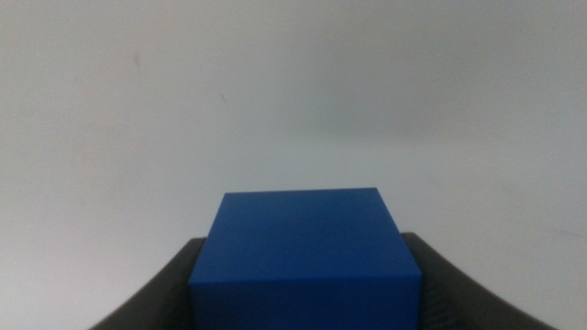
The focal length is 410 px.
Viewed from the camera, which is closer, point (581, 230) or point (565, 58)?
point (565, 58)

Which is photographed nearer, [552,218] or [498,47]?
[498,47]

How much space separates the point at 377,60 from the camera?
174 mm

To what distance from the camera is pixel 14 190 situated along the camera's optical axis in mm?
193

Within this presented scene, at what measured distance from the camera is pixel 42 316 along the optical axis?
0.22m

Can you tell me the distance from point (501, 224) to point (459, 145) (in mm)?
48

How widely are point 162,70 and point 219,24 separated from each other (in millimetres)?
31

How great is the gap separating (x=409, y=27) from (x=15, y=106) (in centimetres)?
17.0

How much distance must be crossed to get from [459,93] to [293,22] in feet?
0.25

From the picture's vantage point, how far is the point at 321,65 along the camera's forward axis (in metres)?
0.17

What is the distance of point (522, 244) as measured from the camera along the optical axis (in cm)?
20.8

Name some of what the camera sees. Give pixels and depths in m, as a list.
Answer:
- blue cube (303,261): 0.098 m

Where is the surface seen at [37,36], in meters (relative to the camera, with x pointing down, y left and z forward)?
(-0.052, 0.103, 0.168)

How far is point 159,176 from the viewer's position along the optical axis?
7.55 inches

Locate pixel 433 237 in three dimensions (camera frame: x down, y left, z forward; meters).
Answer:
(0.036, -0.069, 0.206)

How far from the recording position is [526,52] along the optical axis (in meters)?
0.17

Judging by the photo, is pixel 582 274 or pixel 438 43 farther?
pixel 582 274

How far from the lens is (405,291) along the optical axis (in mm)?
95
